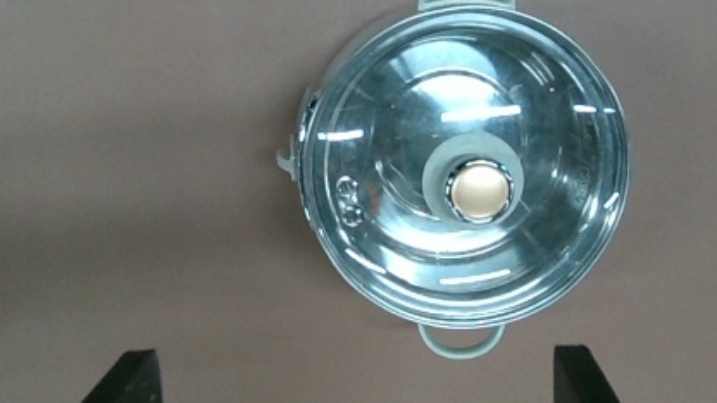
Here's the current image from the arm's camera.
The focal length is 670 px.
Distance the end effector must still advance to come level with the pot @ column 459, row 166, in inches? 11.1 in
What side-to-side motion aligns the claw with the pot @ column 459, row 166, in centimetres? right by 5.1 cm
